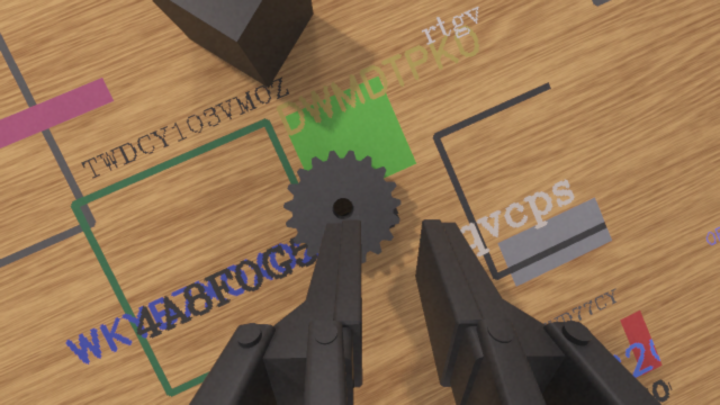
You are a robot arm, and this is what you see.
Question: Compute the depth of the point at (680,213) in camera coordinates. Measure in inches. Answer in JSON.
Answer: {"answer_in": 6}

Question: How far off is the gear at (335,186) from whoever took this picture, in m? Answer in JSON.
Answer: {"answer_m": 0.12}

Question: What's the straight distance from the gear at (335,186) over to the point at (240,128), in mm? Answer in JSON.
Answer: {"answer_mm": 56}

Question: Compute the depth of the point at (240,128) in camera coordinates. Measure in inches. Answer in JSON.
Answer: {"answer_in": 5}

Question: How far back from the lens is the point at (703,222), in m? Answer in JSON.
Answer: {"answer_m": 0.15}

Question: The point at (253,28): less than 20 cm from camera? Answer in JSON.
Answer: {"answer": true}

